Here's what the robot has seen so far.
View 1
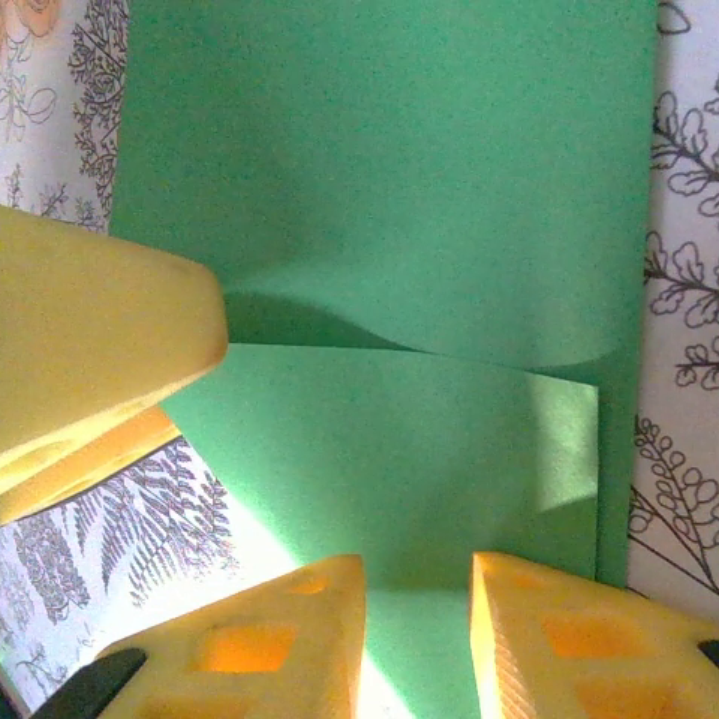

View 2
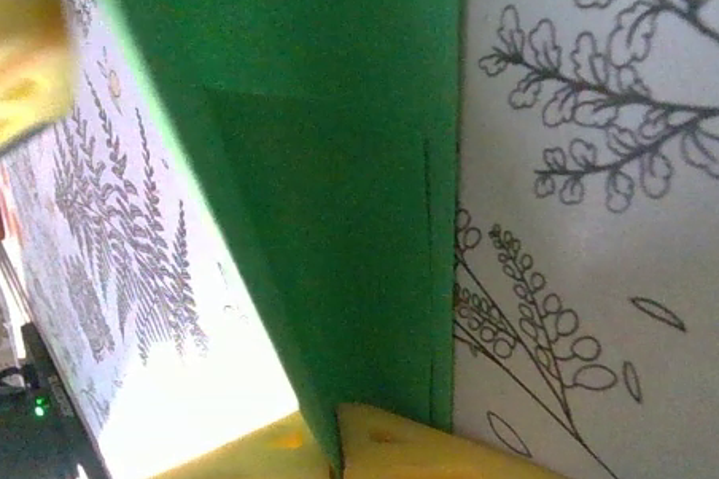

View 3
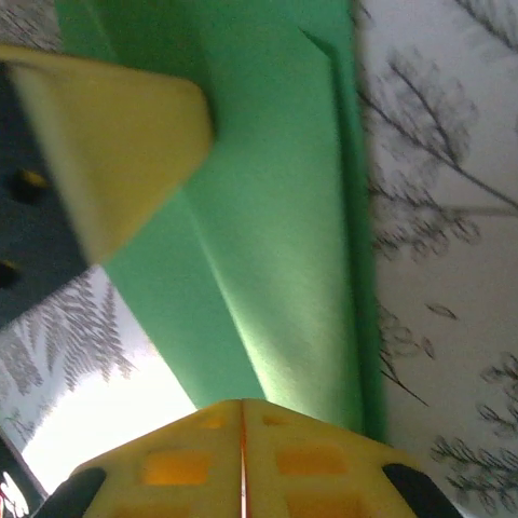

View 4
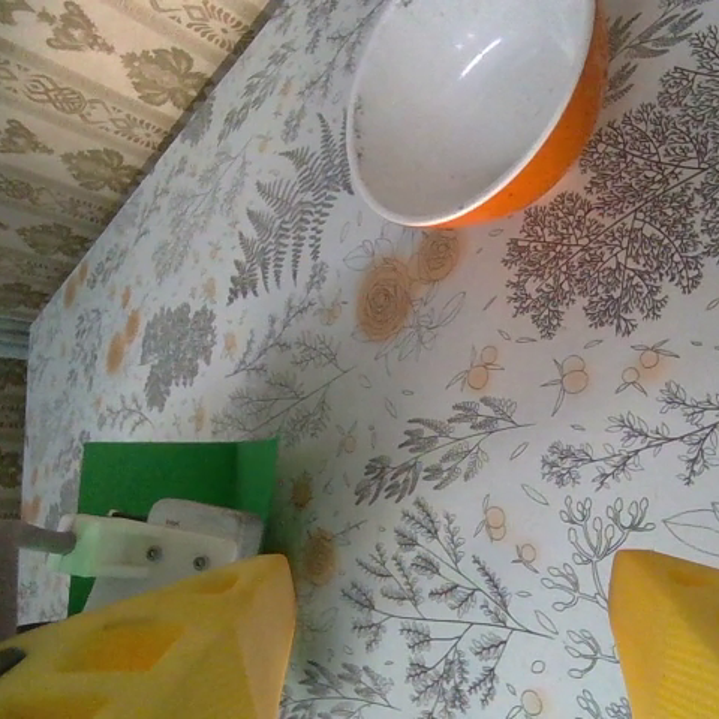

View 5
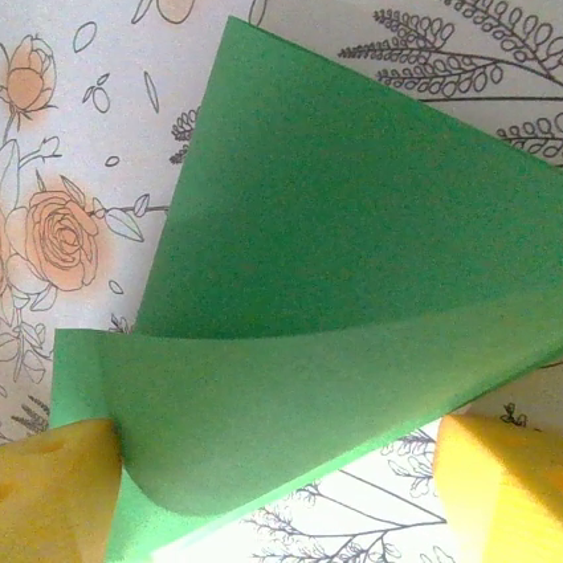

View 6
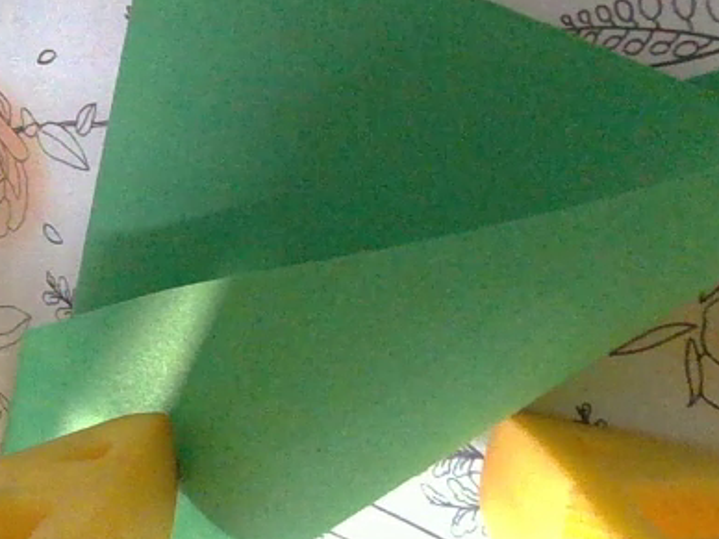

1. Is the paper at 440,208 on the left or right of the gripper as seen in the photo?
right
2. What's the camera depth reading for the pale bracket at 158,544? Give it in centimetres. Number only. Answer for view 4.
22.5
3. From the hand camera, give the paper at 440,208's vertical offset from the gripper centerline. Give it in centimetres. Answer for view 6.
3.3 up
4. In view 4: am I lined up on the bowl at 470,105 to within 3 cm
no
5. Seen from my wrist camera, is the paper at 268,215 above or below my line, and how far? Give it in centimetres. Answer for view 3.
4.2 up
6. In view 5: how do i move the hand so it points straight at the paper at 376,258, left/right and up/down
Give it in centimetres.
1.6 to the right, then 3.4 up
